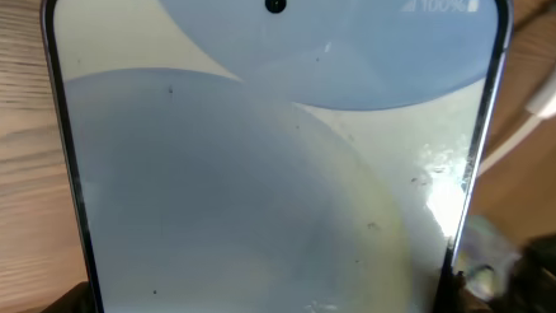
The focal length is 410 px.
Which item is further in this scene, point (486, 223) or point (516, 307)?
point (486, 223)

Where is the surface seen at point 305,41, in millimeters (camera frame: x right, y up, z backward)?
(4, 18, -66)

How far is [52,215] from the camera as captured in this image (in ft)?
0.818

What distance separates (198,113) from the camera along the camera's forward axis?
2.76 inches

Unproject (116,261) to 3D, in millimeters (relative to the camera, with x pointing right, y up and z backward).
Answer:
(-33, -21, -81)

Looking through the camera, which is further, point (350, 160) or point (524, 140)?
point (524, 140)

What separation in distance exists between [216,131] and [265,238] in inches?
0.92

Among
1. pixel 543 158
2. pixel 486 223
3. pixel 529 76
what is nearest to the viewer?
pixel 529 76

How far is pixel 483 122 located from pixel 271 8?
4.1 centimetres

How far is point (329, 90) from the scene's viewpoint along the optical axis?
69 millimetres

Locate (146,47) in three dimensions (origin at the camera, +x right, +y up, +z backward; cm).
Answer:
(-2.1, 1.8, -6.6)

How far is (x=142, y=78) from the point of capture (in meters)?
0.067

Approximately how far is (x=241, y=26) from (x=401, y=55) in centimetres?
2.6

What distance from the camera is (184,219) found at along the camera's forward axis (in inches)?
3.05

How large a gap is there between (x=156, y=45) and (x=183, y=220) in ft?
0.107

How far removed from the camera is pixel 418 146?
7.4 cm

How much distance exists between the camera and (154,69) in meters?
0.067

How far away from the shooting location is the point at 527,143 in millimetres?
720

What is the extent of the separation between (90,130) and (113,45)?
1.6 centimetres

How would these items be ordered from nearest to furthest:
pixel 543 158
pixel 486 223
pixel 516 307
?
pixel 516 307 < pixel 543 158 < pixel 486 223

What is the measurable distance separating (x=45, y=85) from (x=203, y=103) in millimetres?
155

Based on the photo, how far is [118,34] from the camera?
2.56 inches

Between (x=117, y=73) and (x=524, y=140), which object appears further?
(x=524, y=140)
